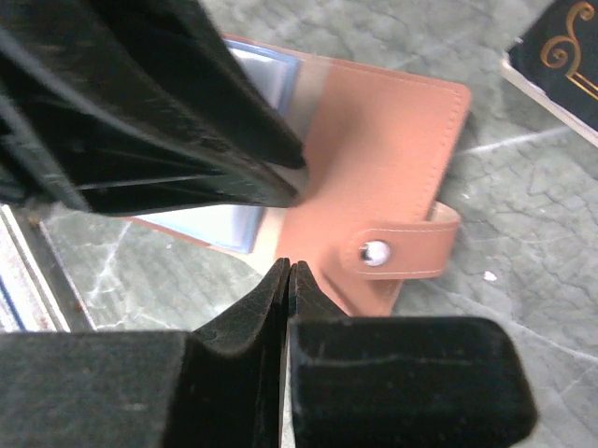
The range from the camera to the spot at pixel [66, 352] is 3.2 cm.
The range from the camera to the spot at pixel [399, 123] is 14.3 cm.
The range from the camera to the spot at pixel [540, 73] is 10.7 cm.
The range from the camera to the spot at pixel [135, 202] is 13.6 cm.
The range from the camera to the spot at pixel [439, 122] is 13.5 cm.
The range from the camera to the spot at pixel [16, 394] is 3.0 cm.
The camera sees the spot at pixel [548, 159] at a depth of 12.7 cm.
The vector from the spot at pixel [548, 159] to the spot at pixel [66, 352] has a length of 14.6 cm.
